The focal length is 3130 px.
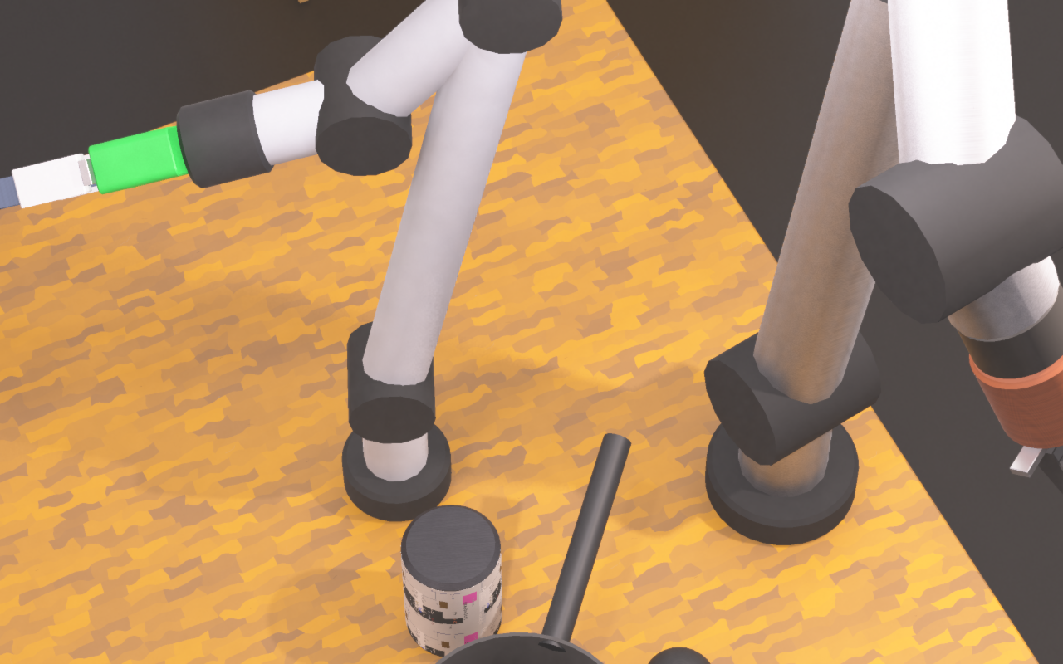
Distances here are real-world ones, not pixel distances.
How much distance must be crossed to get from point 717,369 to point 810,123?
1394 mm

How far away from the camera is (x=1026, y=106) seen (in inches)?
145.62

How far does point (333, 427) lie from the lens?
8.200ft

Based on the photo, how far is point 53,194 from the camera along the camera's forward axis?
82.03 inches

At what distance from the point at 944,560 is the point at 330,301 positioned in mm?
545

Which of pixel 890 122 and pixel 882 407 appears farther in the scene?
pixel 882 407

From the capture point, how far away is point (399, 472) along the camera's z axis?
7.938 ft

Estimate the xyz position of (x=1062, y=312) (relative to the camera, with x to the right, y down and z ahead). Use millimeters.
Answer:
(315, -12, 1856)

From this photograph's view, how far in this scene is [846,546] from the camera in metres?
2.435

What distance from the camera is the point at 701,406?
2510mm

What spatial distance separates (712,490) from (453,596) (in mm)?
252

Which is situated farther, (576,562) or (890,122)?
(576,562)

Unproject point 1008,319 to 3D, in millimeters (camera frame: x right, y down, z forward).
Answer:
(279, -8, 1832)

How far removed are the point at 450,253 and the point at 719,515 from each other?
38.1 centimetres

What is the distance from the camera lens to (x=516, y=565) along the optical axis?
7.960 feet

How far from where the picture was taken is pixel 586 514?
2.321m

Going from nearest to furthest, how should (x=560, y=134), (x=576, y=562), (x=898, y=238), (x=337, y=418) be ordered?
(x=898, y=238), (x=576, y=562), (x=337, y=418), (x=560, y=134)

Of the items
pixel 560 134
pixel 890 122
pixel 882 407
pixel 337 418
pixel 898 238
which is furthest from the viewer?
pixel 882 407

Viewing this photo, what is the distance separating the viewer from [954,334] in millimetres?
3512

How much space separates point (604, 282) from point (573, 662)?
40.4 centimetres

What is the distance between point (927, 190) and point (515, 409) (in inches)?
30.79

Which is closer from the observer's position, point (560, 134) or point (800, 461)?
point (800, 461)

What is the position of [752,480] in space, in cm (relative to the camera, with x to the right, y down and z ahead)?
(17.1, 11.5, 242.0)
